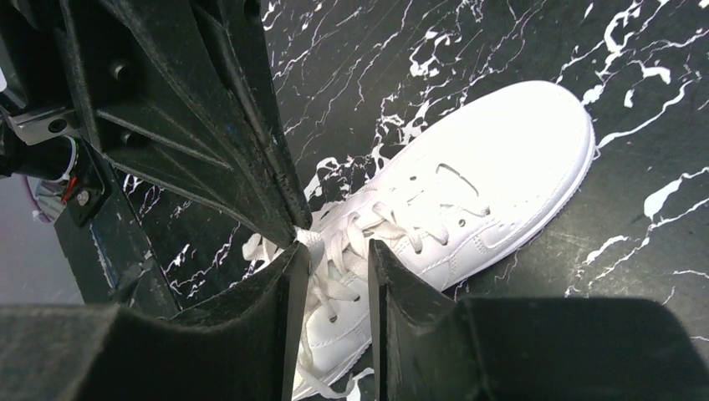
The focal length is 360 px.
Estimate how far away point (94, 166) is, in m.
0.47
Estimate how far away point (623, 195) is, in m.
0.21
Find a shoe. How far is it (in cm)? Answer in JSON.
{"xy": [478, 183], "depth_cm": 18.5}
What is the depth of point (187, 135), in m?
0.13
